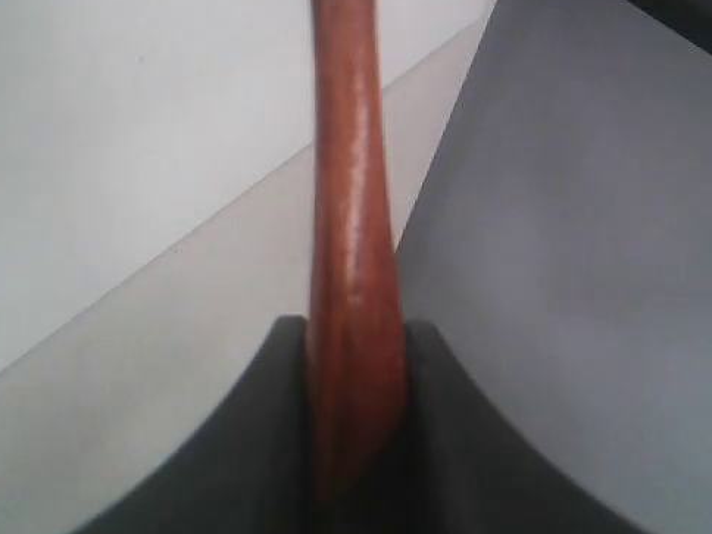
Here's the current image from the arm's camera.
Prompt: What's the z-distance of the spot at (208, 339) from the camera? No need to be exact.
Response: Approximately 603 mm.

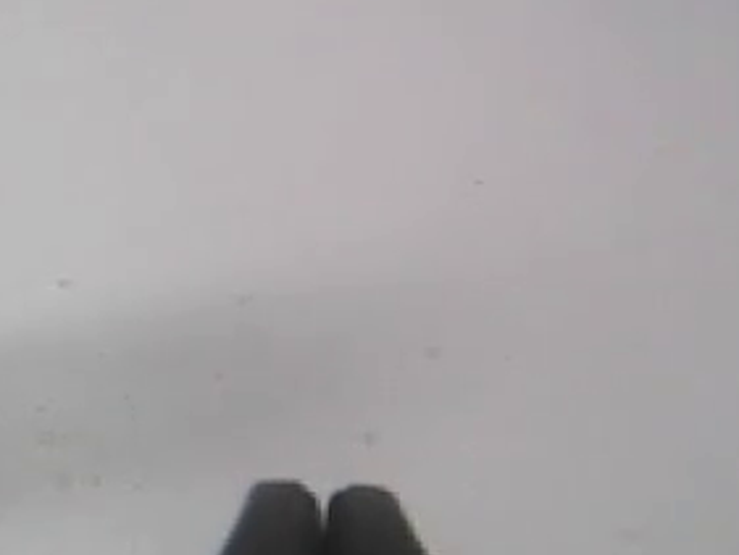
Prompt: What's the z-distance of the spot at (166, 46) from the camera? No need to be exact.
Response: Approximately 579 mm.

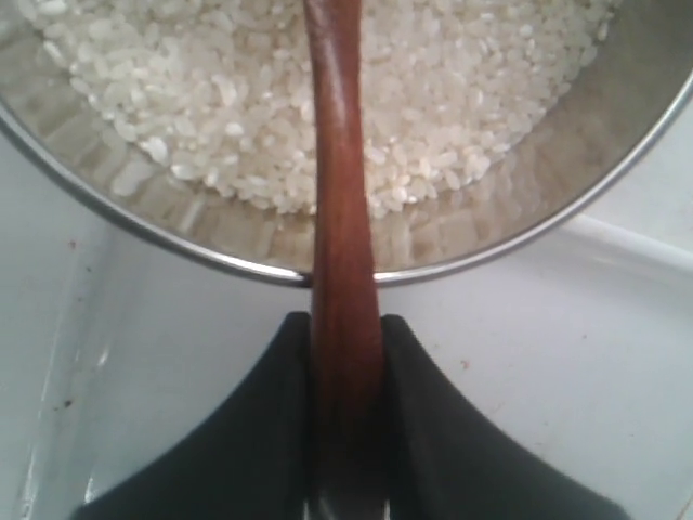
Prompt: What's the z-distance of the spot at (143, 360) from the camera? No need to be exact.
Response: Approximately 172 mm.

